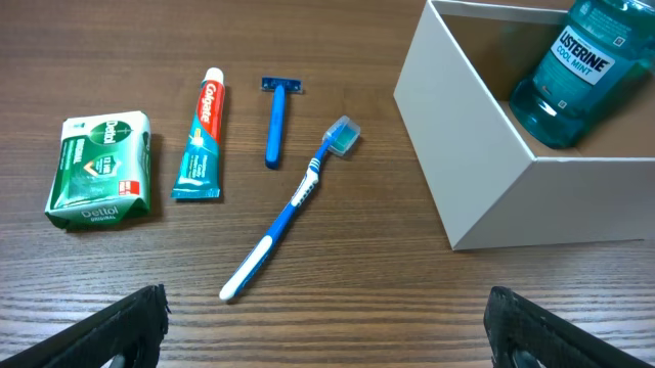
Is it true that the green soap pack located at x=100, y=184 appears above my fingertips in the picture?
Yes
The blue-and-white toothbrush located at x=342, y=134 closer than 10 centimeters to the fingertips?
No
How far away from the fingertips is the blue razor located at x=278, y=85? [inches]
10.5 inches
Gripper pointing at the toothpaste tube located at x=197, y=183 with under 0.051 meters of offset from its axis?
No
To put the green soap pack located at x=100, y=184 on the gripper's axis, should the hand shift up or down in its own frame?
Down
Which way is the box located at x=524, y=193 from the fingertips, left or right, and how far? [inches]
Right by 4.6 inches
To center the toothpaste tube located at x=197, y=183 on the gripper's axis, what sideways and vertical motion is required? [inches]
Left by 3.8 inches / down by 1.4 inches
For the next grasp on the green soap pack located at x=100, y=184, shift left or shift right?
Left
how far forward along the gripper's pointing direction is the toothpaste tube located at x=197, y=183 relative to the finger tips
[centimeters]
15.1 centimeters
